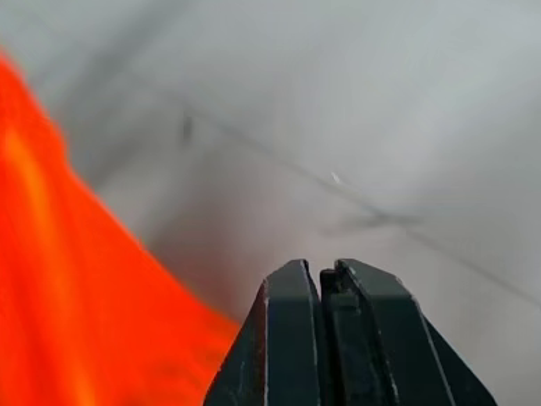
**Question:** Depth check: is the spot at (338,237) in front of the spot at (132,88) from the camera's point of view?
**Answer:** Yes.

**Question:** How far from the spot at (214,36) is the spot at (132,88)? Use mm.
**Answer:** approx 67 mm

**Question:** Give me the range from the camera to the spot at (372,187). Use mm.
**Answer:** The depth is 305 mm.

